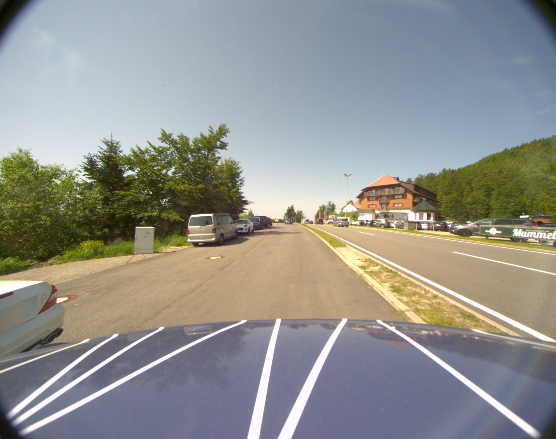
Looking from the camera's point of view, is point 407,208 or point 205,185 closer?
point 205,185

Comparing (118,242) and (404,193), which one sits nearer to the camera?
(118,242)

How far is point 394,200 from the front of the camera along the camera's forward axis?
232 feet

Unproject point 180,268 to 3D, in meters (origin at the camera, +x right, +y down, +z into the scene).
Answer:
(-3.57, 1.70, 7.03)

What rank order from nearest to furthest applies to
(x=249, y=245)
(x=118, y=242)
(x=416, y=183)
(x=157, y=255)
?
(x=157, y=255), (x=249, y=245), (x=118, y=242), (x=416, y=183)

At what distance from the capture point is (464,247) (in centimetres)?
1002

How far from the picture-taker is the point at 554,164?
46.3 metres

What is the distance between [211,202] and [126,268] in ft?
32.9

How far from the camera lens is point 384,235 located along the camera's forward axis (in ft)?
53.6

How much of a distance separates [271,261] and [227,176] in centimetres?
1930

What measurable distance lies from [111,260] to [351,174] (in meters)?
40.6

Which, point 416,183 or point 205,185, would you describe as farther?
point 416,183

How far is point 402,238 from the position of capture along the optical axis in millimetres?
14081

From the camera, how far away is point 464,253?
839 centimetres

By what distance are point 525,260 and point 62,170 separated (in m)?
23.3

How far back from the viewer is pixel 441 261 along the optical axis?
703 cm

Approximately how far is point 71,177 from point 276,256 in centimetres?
1270

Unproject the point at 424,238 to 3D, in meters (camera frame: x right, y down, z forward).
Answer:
(10.93, 1.23, 14.65)

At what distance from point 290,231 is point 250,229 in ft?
15.9

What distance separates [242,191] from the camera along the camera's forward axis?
87.3ft

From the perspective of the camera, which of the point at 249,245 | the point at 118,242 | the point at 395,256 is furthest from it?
the point at 118,242

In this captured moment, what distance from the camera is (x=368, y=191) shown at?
2998 inches

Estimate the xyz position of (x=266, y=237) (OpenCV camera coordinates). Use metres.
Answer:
(-1.04, 1.31, 16.01)
